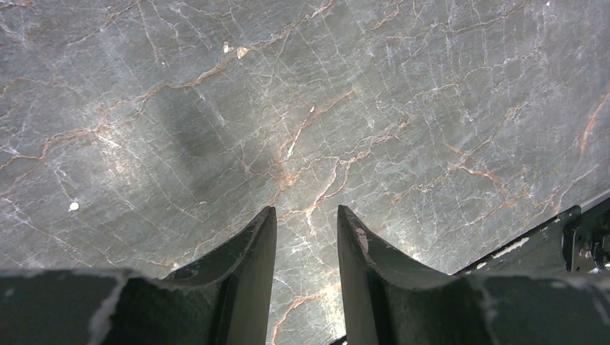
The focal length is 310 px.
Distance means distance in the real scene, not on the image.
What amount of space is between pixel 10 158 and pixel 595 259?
0.481 meters

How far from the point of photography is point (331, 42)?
17.6 cm

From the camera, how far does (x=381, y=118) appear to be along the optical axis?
0.201m

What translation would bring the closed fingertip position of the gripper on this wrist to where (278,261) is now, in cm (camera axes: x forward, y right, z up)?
(4.8, -1.8, -3.8)

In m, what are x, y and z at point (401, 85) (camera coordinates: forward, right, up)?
(0.200, 0.059, 0.057)

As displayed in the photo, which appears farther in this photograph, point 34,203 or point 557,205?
point 557,205

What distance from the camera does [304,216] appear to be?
19.6 cm

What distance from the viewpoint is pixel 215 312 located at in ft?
0.172

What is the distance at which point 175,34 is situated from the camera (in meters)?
0.146

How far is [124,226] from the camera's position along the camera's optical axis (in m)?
0.158

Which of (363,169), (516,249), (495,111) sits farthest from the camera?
(516,249)

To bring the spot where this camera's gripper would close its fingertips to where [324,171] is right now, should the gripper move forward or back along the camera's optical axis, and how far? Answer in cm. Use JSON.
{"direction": "forward", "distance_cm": 4.5}

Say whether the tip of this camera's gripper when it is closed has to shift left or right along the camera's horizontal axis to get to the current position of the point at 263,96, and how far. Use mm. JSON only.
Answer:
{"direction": "left", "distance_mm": 23}

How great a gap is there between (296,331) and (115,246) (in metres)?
0.129

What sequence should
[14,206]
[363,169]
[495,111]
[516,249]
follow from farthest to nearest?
[516,249]
[495,111]
[363,169]
[14,206]

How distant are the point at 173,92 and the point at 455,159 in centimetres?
19.7

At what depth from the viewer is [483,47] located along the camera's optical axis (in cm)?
21.8

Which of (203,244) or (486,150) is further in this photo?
(486,150)

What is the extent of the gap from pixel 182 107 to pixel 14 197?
8.3 centimetres

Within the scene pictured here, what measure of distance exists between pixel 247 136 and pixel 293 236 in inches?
2.75

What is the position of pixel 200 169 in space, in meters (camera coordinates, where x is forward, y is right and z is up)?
(0.165, -0.058, 0.002)

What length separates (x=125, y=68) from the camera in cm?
14.2

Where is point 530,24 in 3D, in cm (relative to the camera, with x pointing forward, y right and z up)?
(23.0, 16.5, 11.1)

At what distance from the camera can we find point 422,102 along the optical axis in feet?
0.688

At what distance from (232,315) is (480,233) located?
261 millimetres

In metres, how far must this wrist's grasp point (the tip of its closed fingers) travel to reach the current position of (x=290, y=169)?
0.042

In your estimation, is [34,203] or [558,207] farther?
[558,207]
